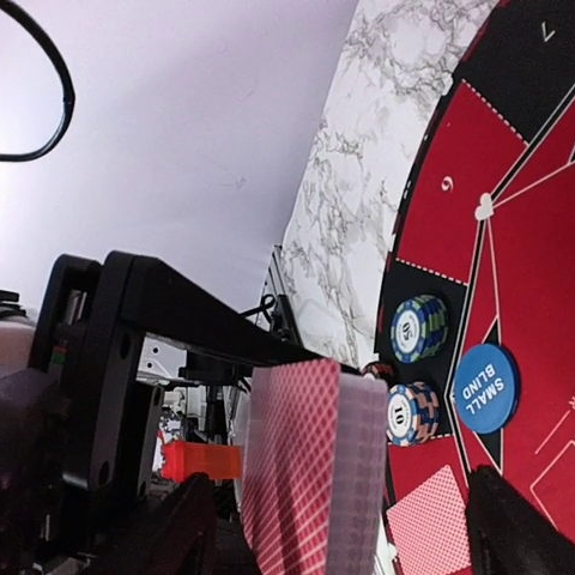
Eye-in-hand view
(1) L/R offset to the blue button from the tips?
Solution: 7.8 cm right
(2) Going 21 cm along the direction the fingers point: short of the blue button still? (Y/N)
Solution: N
